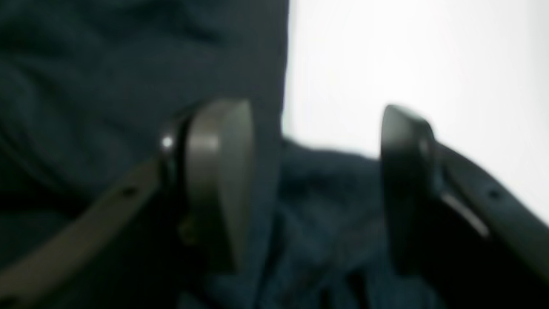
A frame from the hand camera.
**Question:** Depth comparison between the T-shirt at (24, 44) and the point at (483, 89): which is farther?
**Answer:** point at (483, 89)

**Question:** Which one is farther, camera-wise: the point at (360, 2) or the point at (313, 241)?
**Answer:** point at (360, 2)

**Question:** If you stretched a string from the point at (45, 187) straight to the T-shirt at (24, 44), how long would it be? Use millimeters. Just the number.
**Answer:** 62

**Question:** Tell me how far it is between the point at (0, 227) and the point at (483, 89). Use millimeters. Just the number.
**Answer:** 224

